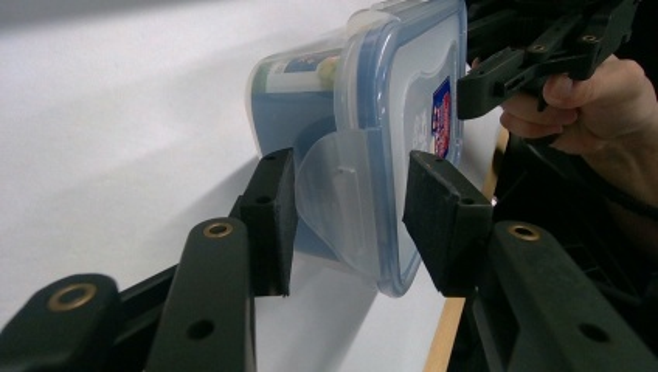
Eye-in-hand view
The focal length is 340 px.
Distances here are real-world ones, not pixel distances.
distance from point (500, 202) to point (117, 203) is roughly 0.38 m
Relative to the camera, point (314, 254) is deeper than point (117, 203) by 0.03 m.
Comparing point (500, 202) and point (13, 251), the smaller distance from the camera belongs to point (13, 251).
Looking through the camera, point (429, 309) is about 0.19 m away.
Point (537, 109) has a depth from the camera of 0.20 m.
A straight line from point (107, 186) to point (13, 251) would be 0.03 m long.
